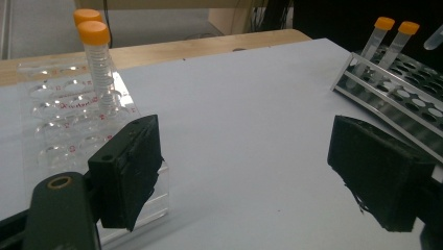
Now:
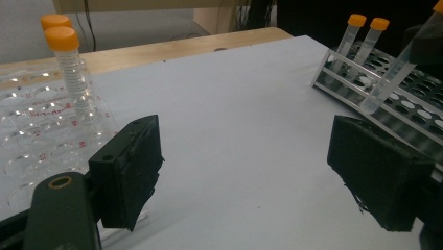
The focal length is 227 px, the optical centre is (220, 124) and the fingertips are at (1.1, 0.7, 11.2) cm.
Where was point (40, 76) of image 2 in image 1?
[68, 70]
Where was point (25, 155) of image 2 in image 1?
[55, 147]
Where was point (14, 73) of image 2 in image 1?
[43, 66]
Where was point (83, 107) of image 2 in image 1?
[107, 102]
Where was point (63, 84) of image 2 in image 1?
[90, 78]
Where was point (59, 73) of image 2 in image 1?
[86, 67]
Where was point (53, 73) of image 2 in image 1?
[81, 67]
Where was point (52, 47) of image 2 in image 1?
[84, 41]
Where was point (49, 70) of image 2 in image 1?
[77, 64]
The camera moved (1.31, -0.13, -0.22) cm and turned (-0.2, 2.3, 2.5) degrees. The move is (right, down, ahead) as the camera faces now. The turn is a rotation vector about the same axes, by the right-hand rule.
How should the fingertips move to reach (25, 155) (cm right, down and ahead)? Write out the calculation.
In image 1: (55, 147)
Lens distortion: small
Corrected for the turn = (55, 147) rotated by (0.2, -2.3, -2.5) degrees = (42, 154)
Shift in x = 42 - 25 = 17 px
Pixels from centre = 42 - 220 = -178 px
Depth = (focal length · move right - pixels from centre · move ahead) / shift = (227 · 1.31 - (-178) · (-0.22)) / 17 = (297.37 - 39.16) / 17 = 258.21 / 17 = 15.2 cm
Right of the camera = (x - centre x) · depth / focal length = (25 - 220) · 15.2 / 227 = -13.1 cm
Down from the camera = (y - centre y) · depth / focal length = (155 - 124) · 15.2 / 227 = 2.1 cm
Offset = (right, down, depth) - fingertips = (-13.1, 2.1, 15.2) - (1.1, 0.7, 11.2) = (-14.2, 1.4, 4.0) cm
Is that point where the fingertips would close? no
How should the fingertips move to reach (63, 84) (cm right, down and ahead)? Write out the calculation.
In image 1: (90, 78)
Lens distortion: small
Corrected for the turn = (90, 78) rotated by (0.2, -2.3, -2.5) degrees = (76, 82)
Shift in x = 76 - 63 = 13 px
Pixels from centre = 76 - 220 = -144 px
Depth = (focal length · move right - pixels from centre · move ahead) / shift = (227 · 1.31 - (-144) · (-0.22)) / 13 = (297.37 - 31.68) / 13 = 265.69 / 13 = 20.4 cm
Right of the camera ≈ -14.3 cm
Down from the camera ≈ -3.6 cm
Offset = (right, down, depth) - fingertips = (-14.3, -3.6, 20.4) - (1.1, 0.7, 11.2) = (-15.4, -4.3, 9.2) cm
Is that point where the fingertips would close? no
